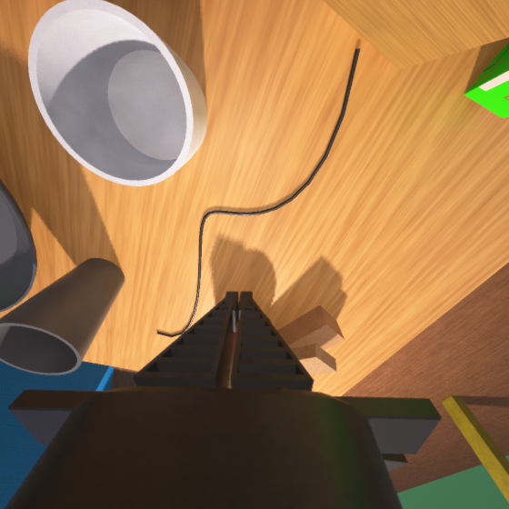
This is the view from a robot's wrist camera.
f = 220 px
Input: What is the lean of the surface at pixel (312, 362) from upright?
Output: Approximately 74 degrees
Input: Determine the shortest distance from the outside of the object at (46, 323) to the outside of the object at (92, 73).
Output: Approximately 0.13m
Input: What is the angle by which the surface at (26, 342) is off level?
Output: Approximately 84 degrees
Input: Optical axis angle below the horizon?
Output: Approximately 57 degrees
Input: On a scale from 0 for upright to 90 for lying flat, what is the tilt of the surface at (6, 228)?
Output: Approximately 90 degrees
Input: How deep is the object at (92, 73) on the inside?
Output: Approximately 0.07m
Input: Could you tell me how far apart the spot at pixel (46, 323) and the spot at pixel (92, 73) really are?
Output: Approximately 0.19m
